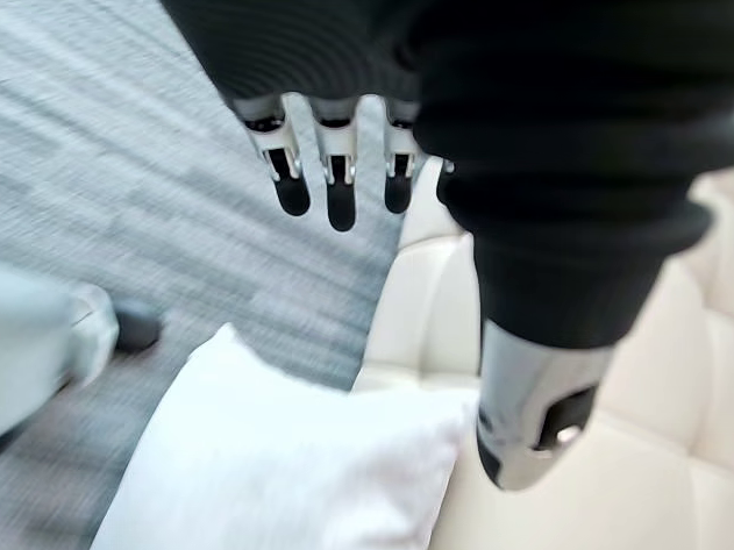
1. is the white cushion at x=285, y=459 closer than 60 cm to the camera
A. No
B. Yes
B.
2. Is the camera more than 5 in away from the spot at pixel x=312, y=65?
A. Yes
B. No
B.
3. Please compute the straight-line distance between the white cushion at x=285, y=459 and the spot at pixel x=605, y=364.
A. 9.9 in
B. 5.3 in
A.
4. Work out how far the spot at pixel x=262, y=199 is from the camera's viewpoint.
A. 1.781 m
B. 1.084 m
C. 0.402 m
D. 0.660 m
D.
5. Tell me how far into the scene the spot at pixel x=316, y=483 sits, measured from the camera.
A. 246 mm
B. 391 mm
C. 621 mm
A.
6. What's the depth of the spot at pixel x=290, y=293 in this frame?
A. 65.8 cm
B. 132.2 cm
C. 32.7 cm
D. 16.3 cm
A.
